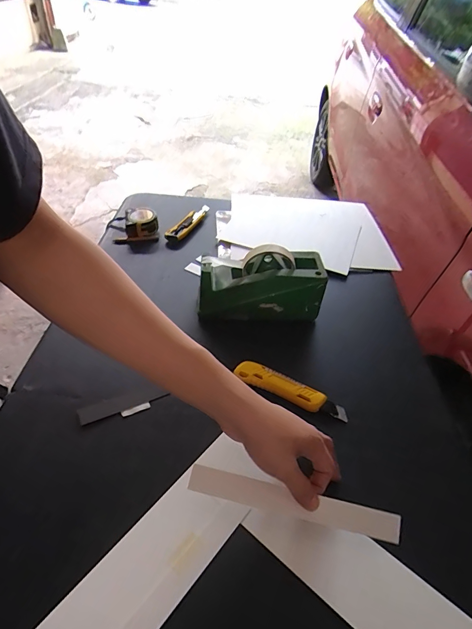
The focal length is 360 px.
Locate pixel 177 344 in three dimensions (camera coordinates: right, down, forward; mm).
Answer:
(-54, 28, 335)

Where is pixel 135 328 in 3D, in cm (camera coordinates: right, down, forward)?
(-9.1, 1.3, 33.1)

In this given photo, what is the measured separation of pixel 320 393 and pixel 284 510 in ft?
0.584

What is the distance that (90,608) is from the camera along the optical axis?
32.5 cm

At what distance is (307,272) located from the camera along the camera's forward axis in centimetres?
57.3

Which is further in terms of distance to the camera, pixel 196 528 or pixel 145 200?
pixel 145 200

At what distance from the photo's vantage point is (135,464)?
434mm

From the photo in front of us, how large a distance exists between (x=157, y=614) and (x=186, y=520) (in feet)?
0.262

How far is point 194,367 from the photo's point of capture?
33.2cm

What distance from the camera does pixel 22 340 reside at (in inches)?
55.18

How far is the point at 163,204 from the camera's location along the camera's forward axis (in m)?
0.927

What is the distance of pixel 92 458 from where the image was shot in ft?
1.434

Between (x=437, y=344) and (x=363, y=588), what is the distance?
89.0cm

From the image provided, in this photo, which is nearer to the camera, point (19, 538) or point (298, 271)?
point (19, 538)

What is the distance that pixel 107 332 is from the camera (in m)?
0.330

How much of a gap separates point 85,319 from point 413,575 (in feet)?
1.337

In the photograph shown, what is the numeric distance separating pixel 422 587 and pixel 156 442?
1.038 ft

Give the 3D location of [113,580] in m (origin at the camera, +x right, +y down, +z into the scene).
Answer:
(-0.114, 0.249, 0.342)

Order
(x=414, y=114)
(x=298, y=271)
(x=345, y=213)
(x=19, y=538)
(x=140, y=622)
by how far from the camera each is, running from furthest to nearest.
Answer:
(x=414, y=114) → (x=345, y=213) → (x=298, y=271) → (x=19, y=538) → (x=140, y=622)

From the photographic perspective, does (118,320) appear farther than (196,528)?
No

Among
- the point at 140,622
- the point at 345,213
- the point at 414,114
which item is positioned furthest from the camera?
the point at 414,114

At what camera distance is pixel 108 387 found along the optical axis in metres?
0.501

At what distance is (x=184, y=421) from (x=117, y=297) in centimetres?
20.9
